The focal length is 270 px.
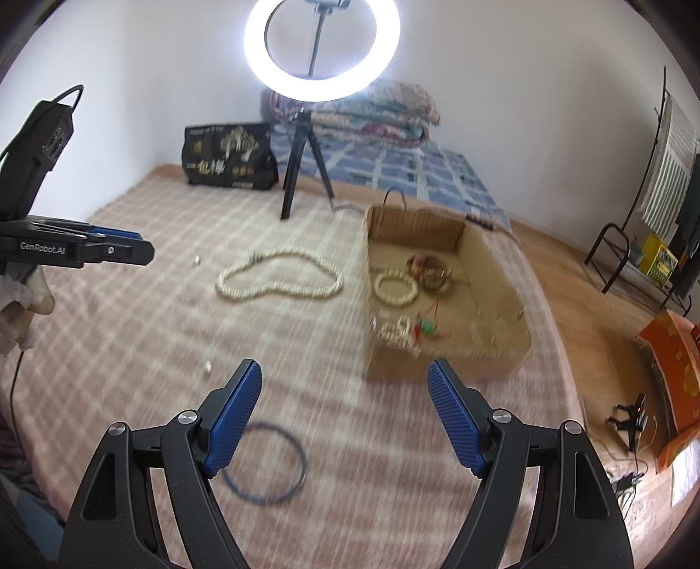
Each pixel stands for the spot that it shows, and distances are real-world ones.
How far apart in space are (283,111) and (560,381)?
4.214 feet

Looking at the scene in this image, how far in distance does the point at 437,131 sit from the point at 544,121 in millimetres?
709

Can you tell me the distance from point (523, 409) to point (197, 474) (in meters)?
0.301

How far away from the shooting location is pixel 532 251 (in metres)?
1.230

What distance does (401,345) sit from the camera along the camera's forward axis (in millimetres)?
197

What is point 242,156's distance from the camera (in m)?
0.485

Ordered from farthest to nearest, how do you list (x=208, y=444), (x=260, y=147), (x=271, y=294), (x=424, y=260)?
(x=260, y=147), (x=424, y=260), (x=271, y=294), (x=208, y=444)

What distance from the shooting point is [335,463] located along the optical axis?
0.182 m

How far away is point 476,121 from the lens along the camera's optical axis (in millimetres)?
1194

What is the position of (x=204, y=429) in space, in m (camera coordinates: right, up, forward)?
(-0.042, -0.042, 0.065)

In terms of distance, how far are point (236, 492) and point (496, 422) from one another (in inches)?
7.52

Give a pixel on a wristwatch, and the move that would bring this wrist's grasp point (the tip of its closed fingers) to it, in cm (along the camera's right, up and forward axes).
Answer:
(431,269), offset (12.2, 6.6, 23.7)

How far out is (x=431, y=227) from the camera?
40.0 cm

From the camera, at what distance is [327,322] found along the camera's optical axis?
11.34 inches

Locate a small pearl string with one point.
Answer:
[396, 331]

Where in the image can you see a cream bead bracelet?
(395, 288)

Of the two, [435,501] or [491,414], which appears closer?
[491,414]

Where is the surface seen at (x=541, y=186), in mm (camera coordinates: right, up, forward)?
(1267, 671, 1297)

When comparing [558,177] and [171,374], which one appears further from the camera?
[558,177]

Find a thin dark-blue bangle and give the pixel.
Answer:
[274,464]

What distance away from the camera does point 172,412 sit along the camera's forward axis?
18.7 centimetres
